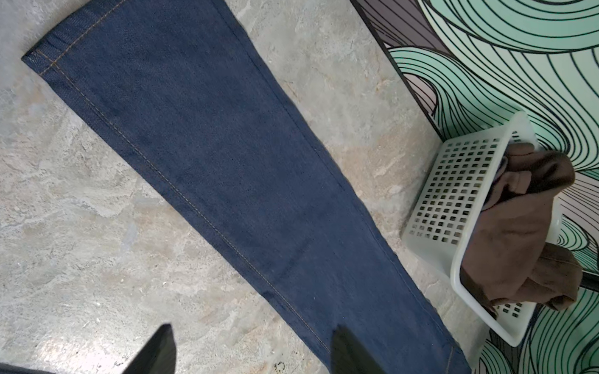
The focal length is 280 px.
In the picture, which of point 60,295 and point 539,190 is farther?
point 539,190

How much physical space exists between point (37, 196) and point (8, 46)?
10.4cm

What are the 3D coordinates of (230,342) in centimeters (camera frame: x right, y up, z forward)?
(-8.0, -16.7, 32.8)

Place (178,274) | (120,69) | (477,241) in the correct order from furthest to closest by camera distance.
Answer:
(477,241) → (178,274) → (120,69)

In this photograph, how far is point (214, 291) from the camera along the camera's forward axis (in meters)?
0.303

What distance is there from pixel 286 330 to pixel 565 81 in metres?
0.445

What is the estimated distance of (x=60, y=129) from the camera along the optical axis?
7.61 inches

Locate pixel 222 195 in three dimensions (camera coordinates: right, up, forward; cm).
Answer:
(-8.2, -0.8, 29.0)

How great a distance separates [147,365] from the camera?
7.0 centimetres

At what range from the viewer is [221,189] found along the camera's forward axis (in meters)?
0.288

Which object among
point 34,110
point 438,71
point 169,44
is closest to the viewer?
point 34,110

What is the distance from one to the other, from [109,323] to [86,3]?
0.255 metres

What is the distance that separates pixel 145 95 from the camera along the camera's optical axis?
0.227 m

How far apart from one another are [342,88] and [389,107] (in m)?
0.097

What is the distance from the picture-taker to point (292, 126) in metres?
0.332

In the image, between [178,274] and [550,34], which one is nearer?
[178,274]

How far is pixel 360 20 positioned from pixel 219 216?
293 millimetres

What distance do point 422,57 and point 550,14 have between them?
0.132 metres

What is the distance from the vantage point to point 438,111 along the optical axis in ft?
1.694

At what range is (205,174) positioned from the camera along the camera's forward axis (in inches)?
10.81

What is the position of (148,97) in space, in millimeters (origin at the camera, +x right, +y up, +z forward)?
(-133, 74, 229)

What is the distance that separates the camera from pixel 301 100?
0.336 metres

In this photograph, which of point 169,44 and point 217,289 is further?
point 217,289
